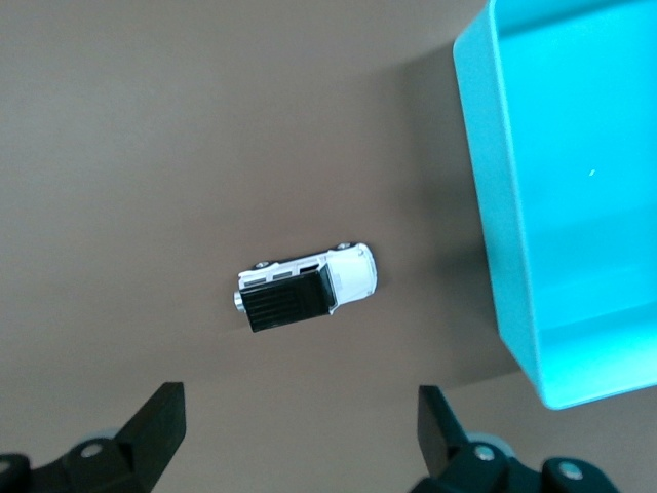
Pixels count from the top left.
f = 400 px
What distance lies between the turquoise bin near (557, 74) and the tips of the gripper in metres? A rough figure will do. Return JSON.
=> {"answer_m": 0.36}
